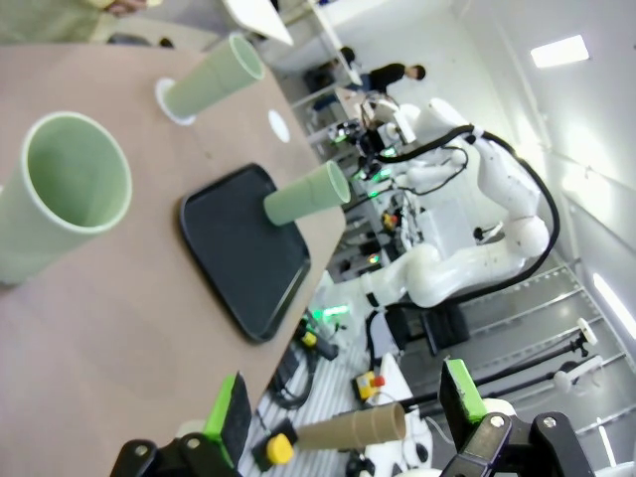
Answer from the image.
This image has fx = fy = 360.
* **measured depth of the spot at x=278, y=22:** 148.6 cm
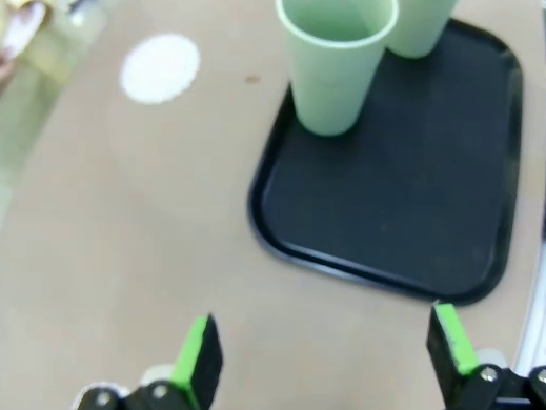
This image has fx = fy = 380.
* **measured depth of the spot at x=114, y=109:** 42.2 cm
